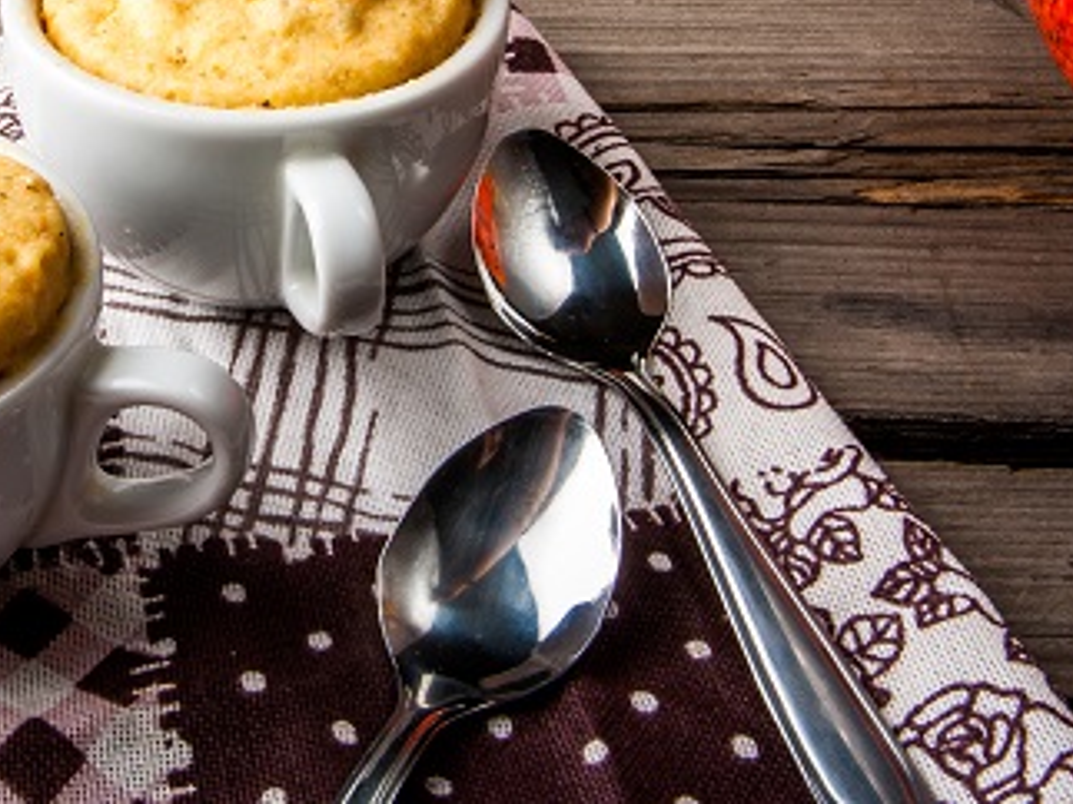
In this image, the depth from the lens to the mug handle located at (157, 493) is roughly 48.8 cm.
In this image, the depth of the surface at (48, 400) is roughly 46.2 cm.
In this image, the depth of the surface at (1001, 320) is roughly 56.3 cm.
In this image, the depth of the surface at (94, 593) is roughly 49.0 cm.
